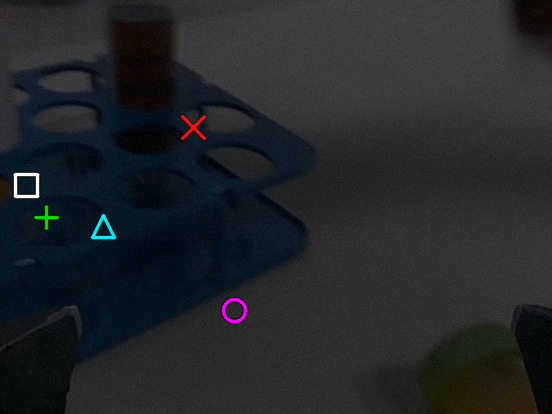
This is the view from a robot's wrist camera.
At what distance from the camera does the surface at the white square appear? ~204mm
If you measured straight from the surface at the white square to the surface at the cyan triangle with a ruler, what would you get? ~36mm
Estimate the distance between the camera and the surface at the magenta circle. ~223mm
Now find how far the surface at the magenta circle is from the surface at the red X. ~75mm
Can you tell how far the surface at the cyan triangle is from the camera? ~189mm
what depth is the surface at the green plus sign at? ~197mm
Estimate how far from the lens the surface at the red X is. ~249mm
